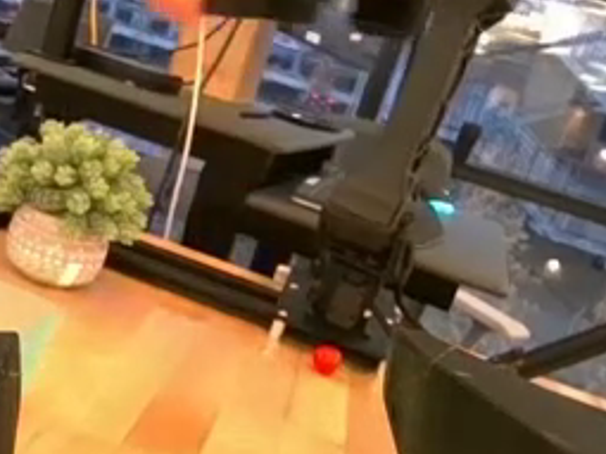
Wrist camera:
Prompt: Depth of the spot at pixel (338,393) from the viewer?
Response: 27.0 in

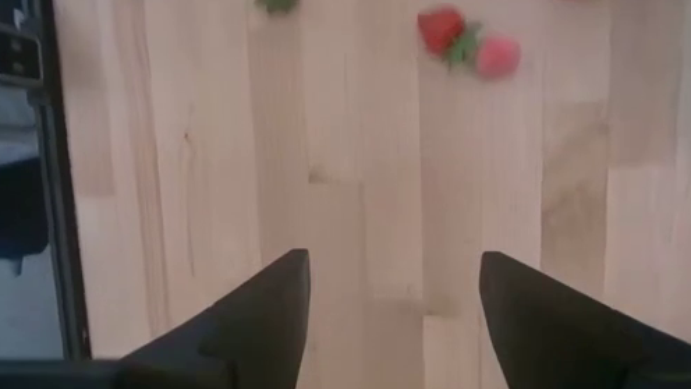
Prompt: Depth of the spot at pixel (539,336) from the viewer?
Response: 3.1 in

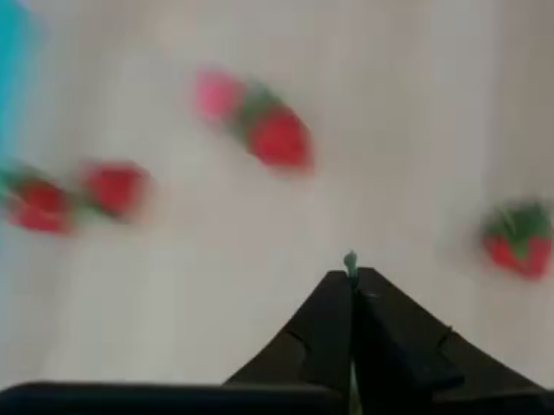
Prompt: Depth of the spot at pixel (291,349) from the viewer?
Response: 2.7 in

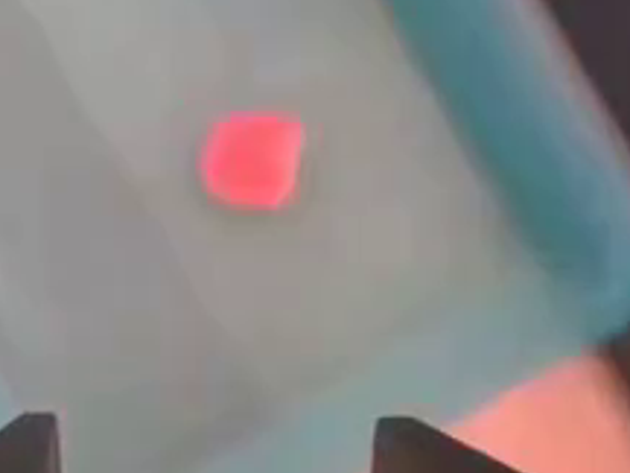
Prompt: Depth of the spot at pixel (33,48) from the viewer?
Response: 11.8 in

